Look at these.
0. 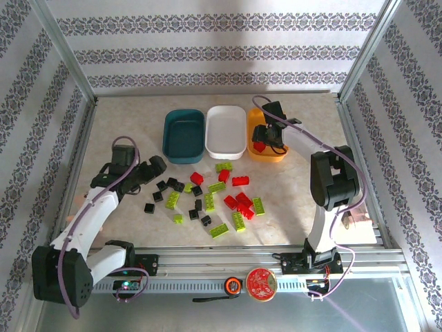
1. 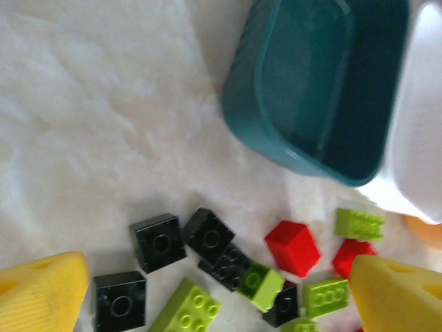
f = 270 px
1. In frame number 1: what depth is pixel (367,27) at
31.4 centimetres
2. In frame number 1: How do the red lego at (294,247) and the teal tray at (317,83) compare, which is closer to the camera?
the red lego
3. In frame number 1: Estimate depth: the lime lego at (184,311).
19.8 centimetres
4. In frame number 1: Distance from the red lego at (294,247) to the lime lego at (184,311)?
10.7 centimetres
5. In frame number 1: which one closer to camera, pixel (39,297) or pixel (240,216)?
pixel (39,297)
